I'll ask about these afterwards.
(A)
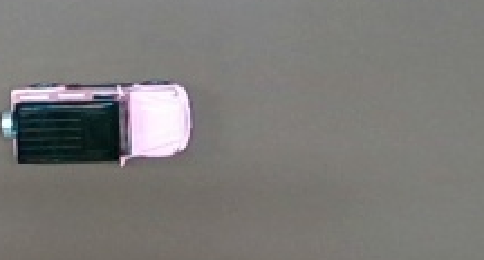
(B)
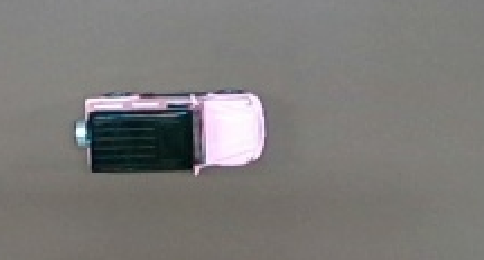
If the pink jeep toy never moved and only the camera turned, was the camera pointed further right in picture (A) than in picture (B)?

Yes.

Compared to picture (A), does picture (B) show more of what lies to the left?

Yes.

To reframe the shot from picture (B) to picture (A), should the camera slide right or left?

Right.

